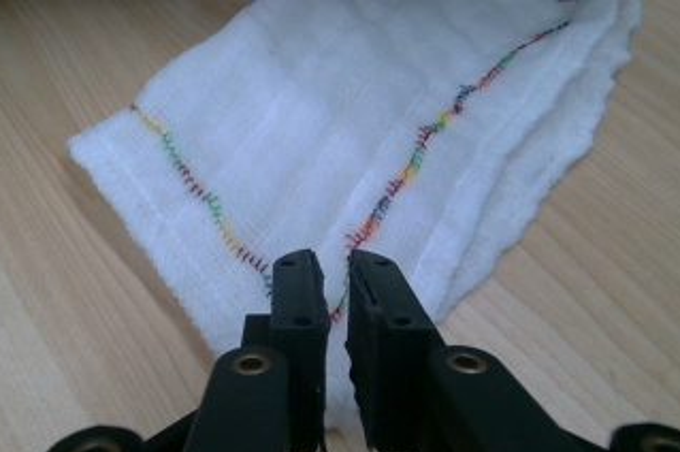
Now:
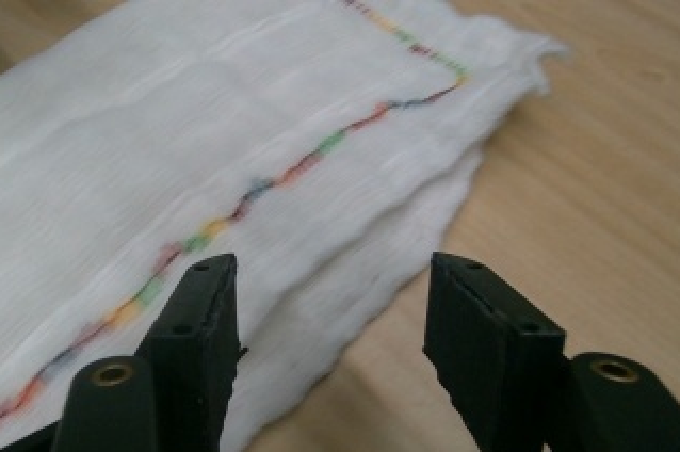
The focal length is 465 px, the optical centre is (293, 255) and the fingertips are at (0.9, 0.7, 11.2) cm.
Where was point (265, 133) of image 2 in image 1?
[462, 52]
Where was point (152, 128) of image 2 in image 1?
[394, 41]
